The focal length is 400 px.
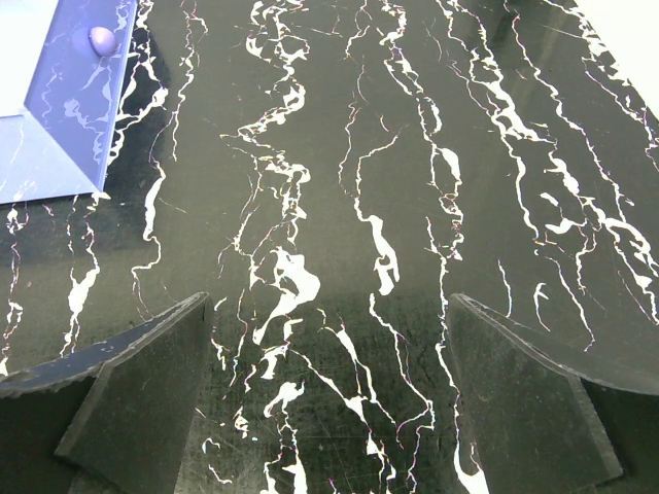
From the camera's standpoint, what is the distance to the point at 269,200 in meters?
0.259

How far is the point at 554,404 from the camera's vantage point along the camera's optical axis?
7.7cm

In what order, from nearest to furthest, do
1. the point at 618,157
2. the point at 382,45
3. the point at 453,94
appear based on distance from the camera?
the point at 618,157 → the point at 453,94 → the point at 382,45

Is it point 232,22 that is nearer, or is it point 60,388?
point 60,388

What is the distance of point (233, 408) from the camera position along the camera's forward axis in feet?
0.653

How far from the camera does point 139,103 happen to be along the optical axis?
1.010 feet

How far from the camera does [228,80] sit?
0.316 meters

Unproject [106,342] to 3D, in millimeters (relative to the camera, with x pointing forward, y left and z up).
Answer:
(98, 56, -22)

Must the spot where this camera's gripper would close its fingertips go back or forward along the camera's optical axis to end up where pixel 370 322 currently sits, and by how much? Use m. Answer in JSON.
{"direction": "forward", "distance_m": 0.068}

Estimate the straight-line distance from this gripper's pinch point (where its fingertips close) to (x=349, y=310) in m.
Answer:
0.074

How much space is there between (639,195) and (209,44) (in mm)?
340

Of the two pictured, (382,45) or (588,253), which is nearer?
(588,253)

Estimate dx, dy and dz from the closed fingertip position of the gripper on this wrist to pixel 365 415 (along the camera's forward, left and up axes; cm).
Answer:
(4.6, -1.7, -6.0)

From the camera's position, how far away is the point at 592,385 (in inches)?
2.67

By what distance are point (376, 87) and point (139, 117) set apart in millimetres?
180

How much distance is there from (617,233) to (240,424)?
23.7cm

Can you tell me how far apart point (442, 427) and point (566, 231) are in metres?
0.138

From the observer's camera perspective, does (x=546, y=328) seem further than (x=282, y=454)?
Yes

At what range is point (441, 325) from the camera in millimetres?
214

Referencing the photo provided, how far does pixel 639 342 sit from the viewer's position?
0.674ft

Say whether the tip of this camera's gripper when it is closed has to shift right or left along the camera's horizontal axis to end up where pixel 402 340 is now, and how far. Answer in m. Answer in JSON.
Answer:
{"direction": "right", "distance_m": 0.038}

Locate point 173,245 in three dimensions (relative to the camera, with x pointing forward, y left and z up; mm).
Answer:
(246, 98, 4)

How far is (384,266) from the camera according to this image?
0.233m

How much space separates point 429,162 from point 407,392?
0.489 feet

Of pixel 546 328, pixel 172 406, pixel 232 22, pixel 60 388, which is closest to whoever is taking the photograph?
pixel 60 388

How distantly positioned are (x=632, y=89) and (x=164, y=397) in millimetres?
360

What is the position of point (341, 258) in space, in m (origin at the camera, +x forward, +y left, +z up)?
(0.236, -0.005, -0.004)
